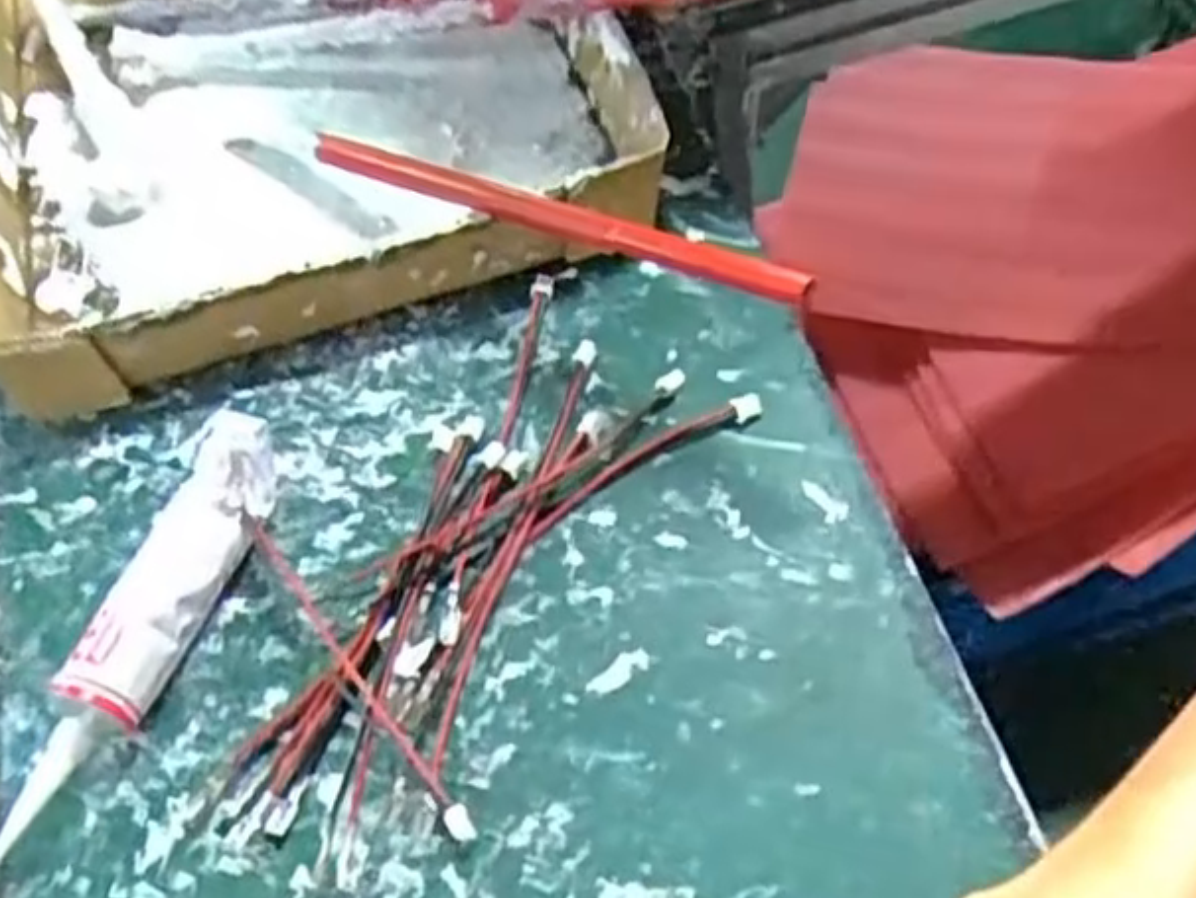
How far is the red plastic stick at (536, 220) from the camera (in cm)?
38.7
